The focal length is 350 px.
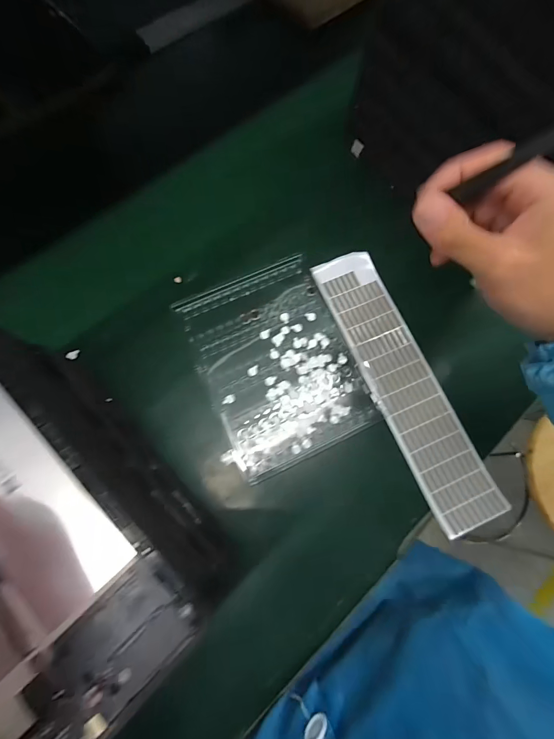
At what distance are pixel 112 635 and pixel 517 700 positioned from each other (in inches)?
8.05

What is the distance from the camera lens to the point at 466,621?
240 mm

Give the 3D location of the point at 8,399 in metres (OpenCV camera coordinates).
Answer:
(-0.146, 0.016, 0.191)

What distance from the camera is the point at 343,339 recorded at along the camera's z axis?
1.284 ft

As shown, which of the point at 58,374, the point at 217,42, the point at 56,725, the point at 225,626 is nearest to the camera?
the point at 56,725

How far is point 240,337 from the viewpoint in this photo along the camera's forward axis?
0.389 meters

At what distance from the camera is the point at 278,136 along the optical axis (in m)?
0.447

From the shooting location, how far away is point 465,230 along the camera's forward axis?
21.4 cm

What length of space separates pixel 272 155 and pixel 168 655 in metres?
0.486

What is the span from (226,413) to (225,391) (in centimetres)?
2.4

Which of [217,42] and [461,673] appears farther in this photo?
[217,42]

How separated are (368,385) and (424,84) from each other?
0.987ft

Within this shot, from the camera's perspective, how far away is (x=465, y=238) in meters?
0.214

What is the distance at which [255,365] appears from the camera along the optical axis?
37.9cm

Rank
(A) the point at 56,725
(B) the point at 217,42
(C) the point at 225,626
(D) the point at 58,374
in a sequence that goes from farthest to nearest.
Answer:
1. (B) the point at 217,42
2. (C) the point at 225,626
3. (D) the point at 58,374
4. (A) the point at 56,725

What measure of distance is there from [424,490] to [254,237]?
33.7 cm

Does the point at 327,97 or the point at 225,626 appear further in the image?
the point at 327,97

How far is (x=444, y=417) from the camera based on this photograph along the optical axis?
0.375m

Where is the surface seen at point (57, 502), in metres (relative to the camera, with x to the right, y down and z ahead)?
(-0.110, 0.067, 0.176)

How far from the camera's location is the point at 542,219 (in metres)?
0.198

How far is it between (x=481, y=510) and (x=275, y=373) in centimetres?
24.6

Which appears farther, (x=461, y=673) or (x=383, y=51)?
(x=383, y=51)

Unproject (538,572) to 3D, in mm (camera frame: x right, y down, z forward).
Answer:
(761, 590, 1018)
